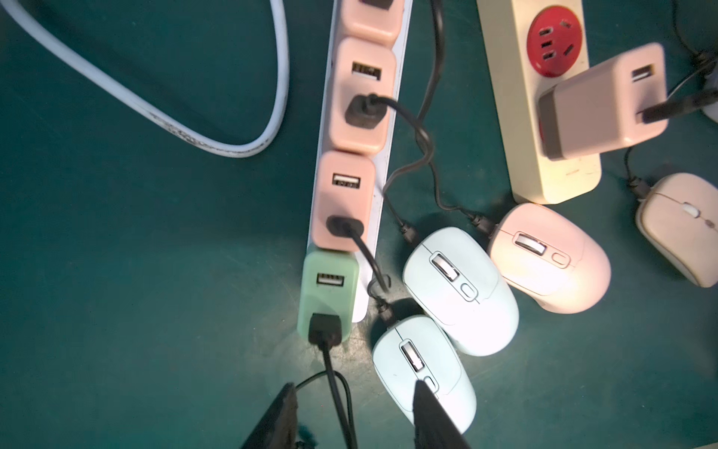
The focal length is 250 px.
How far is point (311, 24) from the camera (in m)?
0.163
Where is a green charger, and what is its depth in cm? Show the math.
Pixel: (327, 295)
Opposite edges: (300, 293), (355, 298)
Span in the image = √((355 - 300)² + (298 - 293)²) = 55 px
Actual span ≈ 2.6 cm
Distance = focal length · actual span / span in the image = 250 · 2.6 / 55 = 11.8 cm
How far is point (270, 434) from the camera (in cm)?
6.8
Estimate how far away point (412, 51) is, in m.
0.173
